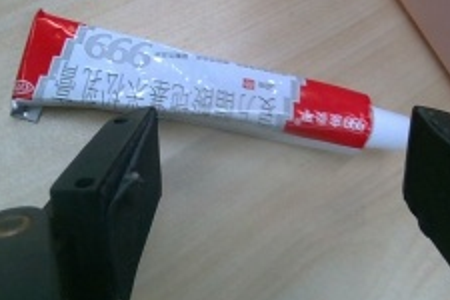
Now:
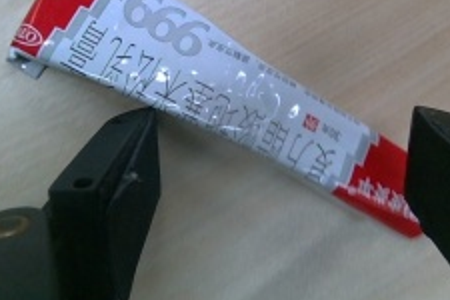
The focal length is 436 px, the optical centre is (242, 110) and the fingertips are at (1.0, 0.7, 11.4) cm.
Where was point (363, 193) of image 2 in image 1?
[306, 120]
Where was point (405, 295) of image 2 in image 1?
[367, 229]
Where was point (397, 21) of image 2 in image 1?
[328, 8]
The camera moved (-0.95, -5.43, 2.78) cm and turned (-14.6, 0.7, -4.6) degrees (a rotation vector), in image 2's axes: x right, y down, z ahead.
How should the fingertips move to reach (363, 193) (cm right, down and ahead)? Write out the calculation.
In image 1: (306, 120)
Lens distortion: small
Corrected for the turn = (306, 120) rotated by (14.6, -0.7, 4.6) degrees = (306, 12)
Disparity in y = 12 - 193 = -181 px
Pixels from centre = 12 - 110 = -98 px
Depth = (focal length · move down - pixels from centre · move ahead) / disparity = (436 · (-5.43) - (-98) · 2.78) / (-181) = (-2367.48 - (-272.44)) / (-181) = -2095.04 / (-181) = 11.6 cm
Right of the camera = (x - centre x) · depth / focal length = (363 - 242) · 11.6 / 436 = 3.2 cm
Down from the camera = (y - centre y) · depth / focal length = (193 - 110) · 11.6 / 436 = 2.2 cm
Offset = (right, down, depth) - fingertips = (3.2, 2.2, 11.6) - (1.0, 0.7, 11.4) = (2.2, 1.5, 0.2) cm
Would the fingertips close on that exact spot? maybe
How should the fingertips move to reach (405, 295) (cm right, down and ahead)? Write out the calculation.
In image 1: (367, 229)
Lens distortion: small
Corrected for the turn = (367, 229) rotated by (14.6, -0.7, 4.6) degrees = (351, 124)
Disparity in y = 124 - 295 = -171 px
Pixels from centre = 124 - 110 = 14 px
Depth = (focal length · move down - pixels from centre · move ahead) / disparity = (436 · (-5.43) - 14 · 2.78) / (-171) = (-2367.48 - 38.92) / (-171) = -2406.4 / (-171) = 14.1 cm
Right of the camera = (x - centre x) · depth / focal length = (405 - 242) · 14.1 / 436 = 5.3 cm
Down from the camera = (y - centre y) · depth / focal length = (295 - 110) · 14.1 / 436 = 6.0 cm
Offset = (right, down, depth) - fingertips = (5.3, 6.0, 14.1) - (1.0, 0.7, 11.4) = (4.3, 5.3, 2.7) cm
Would the fingertips close on that exact spot? no
